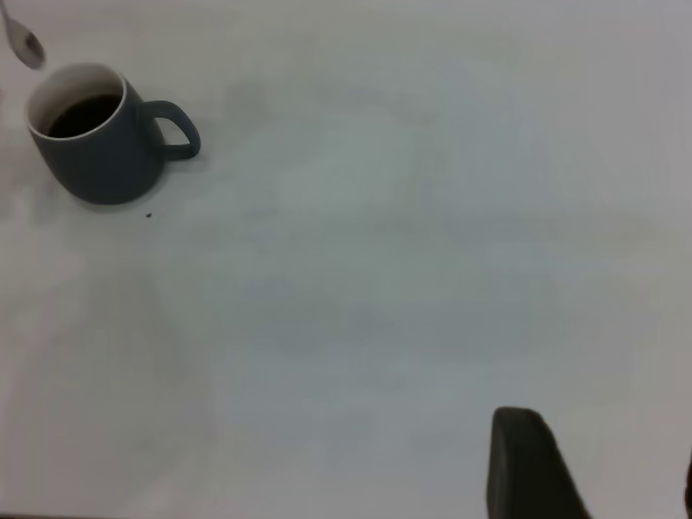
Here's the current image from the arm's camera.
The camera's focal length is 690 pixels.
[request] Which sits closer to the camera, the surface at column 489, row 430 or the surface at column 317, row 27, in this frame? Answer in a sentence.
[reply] Pretty sure it's the surface at column 489, row 430.
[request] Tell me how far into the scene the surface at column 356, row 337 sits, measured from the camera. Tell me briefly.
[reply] Close to 522 mm.
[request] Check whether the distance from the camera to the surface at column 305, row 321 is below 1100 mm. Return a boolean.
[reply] true
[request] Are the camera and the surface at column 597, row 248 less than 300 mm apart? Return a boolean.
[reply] false
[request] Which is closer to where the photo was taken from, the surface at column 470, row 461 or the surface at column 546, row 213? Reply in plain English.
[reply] The surface at column 470, row 461, by the look of it.
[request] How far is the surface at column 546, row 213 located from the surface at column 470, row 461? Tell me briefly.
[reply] Just about 217 mm.
